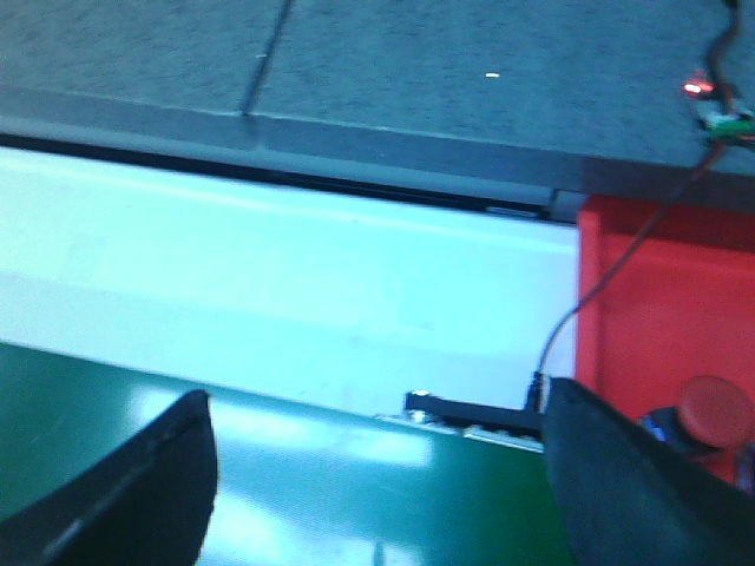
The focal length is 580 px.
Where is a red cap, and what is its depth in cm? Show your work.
Pixel: (716, 412)
Opposite edges: (716, 377), (716, 446)
Span in pixels = 446 - 377 = 69 px
Real span ≈ 3.6 cm
Distance = focal length * real span / span in pixels = 580 * 3.6 / 69 = 30.3 cm
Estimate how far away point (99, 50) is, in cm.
45.4
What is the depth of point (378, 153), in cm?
41.8
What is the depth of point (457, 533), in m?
0.294
